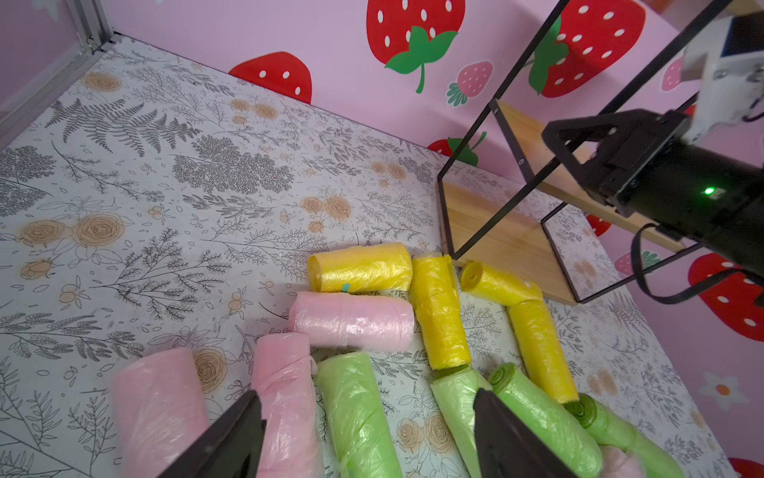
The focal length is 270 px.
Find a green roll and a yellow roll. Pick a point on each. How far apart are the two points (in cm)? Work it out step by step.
Green roll: pixel (346, 381), depth ≈ 25.3 cm
Yellow roll: pixel (359, 267), depth ≈ 32.2 cm
Offset across the image ≈ 9.5 cm
Depth offset = 32.2 − 25.3 = 6.9 cm
Distance = √(offset across the image² + depth offset²) = √(9.5² + 6.9²) = 11.7 cm
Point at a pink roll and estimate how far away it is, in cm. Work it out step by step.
Position in the image: (367, 322)
Edges: (289, 316), (414, 325)
Apparent size = √((414 − 289)² + (325 − 316)²) = 125 px
True size ≈ 13.8 cm
Depth = focal length × true size ÷ apparent size = 270 × 13.8 ÷ 125 = 29.8 cm
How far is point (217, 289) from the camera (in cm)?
29.2
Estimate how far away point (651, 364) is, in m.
0.510
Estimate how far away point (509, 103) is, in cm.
57.6
